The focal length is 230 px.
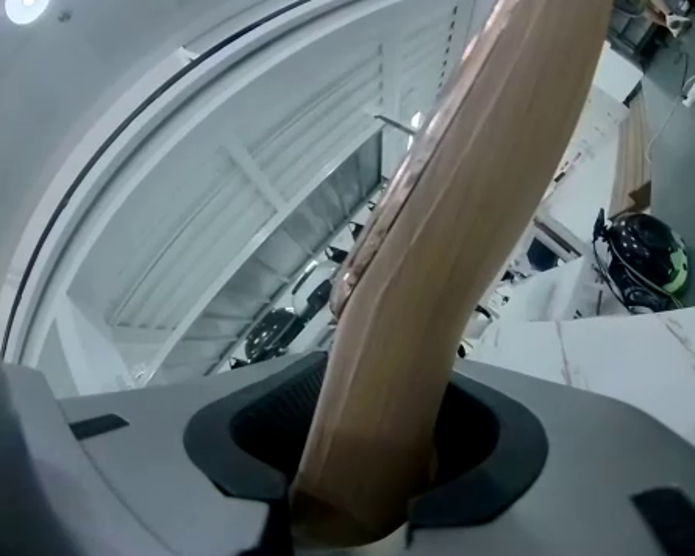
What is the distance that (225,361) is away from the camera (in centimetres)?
149.8

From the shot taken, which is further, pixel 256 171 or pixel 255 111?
pixel 256 171

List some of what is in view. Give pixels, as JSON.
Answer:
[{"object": "handle", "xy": [483, 146]}]

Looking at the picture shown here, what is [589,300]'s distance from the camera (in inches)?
40.78

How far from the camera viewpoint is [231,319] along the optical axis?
129.5 centimetres

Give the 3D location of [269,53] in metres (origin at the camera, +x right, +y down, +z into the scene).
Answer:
(-0.570, -1.451, 1.126)

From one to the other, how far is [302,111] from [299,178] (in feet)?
2.457

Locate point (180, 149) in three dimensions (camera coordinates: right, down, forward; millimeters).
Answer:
(-980, -689, 1093)

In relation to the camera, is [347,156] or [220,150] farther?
[220,150]

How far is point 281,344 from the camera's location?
3.011 ft

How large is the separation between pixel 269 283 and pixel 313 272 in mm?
461

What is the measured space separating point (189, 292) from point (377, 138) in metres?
2.303

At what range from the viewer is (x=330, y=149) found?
244.4 cm

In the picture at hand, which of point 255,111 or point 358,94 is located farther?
point 358,94

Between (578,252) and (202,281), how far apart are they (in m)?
2.986

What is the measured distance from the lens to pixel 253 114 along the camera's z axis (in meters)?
1.284

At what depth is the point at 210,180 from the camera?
1.646 meters

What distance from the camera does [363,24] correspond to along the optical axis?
118.7 centimetres
